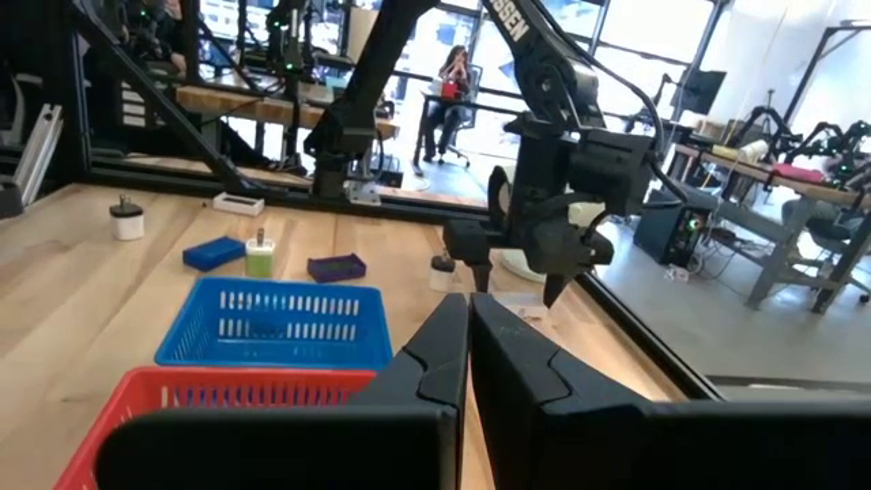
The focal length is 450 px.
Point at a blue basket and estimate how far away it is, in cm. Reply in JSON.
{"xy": [252, 321], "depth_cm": 38.5}
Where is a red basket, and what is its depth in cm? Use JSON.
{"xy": [155, 388], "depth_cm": 26.6}
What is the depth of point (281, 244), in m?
0.578
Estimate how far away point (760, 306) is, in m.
2.949
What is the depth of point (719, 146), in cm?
332.9
